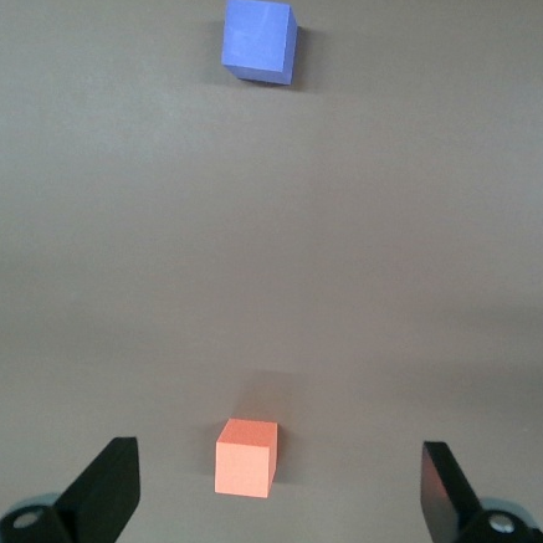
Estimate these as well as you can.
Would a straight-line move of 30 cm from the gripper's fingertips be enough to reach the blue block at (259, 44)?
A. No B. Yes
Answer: A
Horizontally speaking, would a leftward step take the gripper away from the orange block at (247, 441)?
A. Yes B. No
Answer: B
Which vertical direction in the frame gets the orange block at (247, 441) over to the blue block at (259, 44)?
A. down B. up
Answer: B
